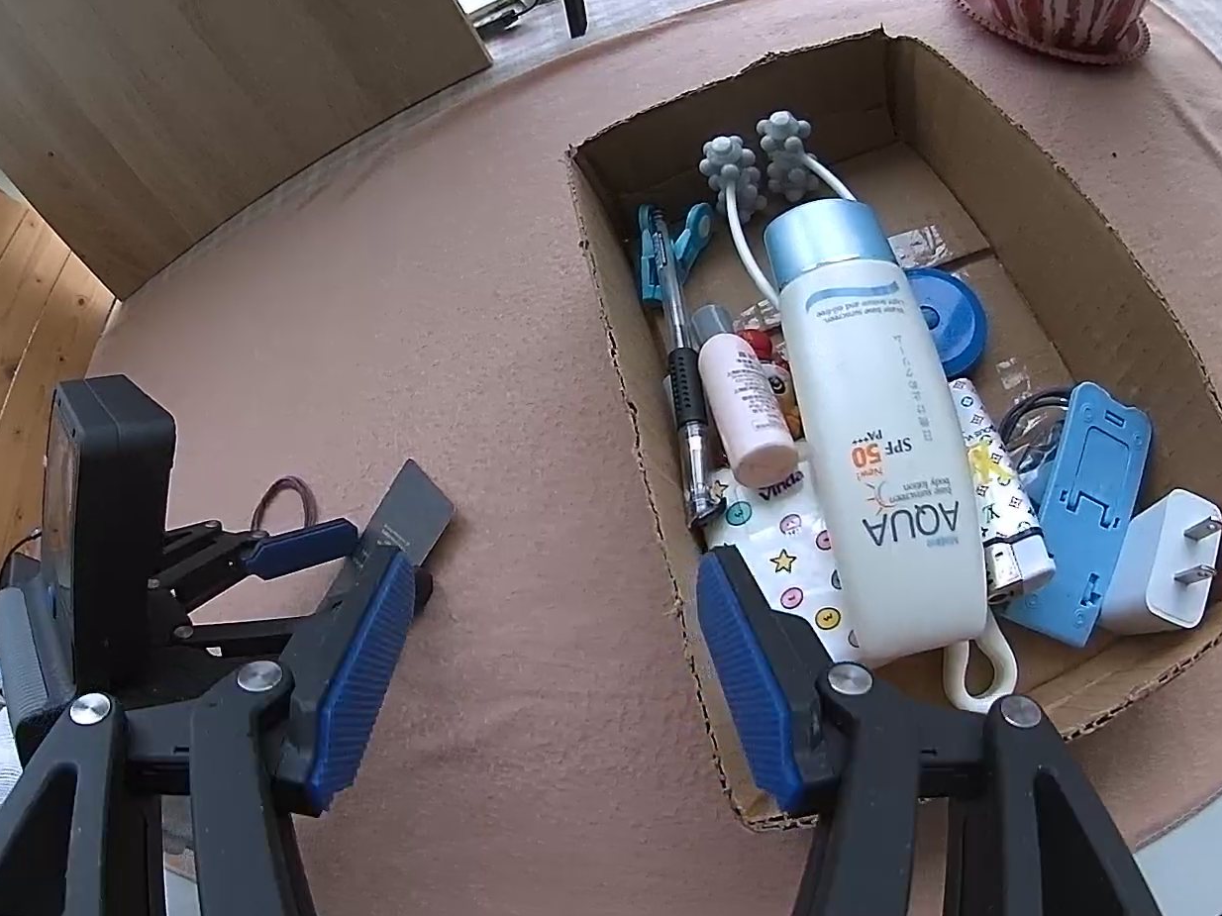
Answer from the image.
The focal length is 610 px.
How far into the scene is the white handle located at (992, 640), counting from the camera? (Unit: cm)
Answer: The camera sees the white handle located at (992, 640) at a depth of 13.0 centimeters.
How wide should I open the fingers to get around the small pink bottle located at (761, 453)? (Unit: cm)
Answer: Side to side, the width of the small pink bottle located at (761, 453) is about 1.9 centimeters.
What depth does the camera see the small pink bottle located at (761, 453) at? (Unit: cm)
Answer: The small pink bottle located at (761, 453) lies at roughly 16.0 centimeters from the camera.
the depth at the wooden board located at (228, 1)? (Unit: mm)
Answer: The distance from the camera to the wooden board located at (228, 1) is 383 millimeters.
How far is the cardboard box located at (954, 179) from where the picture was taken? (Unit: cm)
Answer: The depth of the cardboard box located at (954, 179) is 20.9 centimeters.
